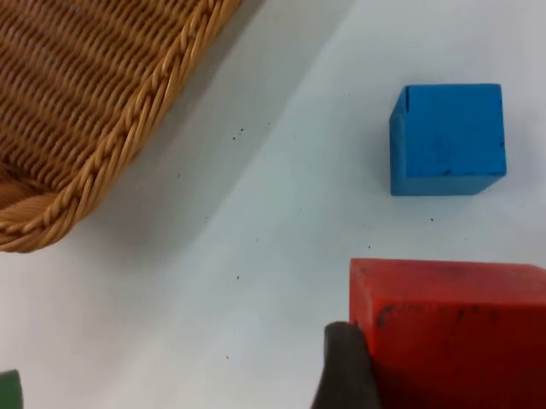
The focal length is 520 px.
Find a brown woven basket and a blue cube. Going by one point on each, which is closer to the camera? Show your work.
Brown woven basket: at (94, 70), depth ≈ 32.6 cm
Blue cube: at (448, 151), depth ≈ 26.6 cm
Depths: 26.6 < 32.6
Closer to the camera: blue cube
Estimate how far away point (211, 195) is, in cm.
32.1
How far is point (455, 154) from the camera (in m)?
0.266
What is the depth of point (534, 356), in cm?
10.1
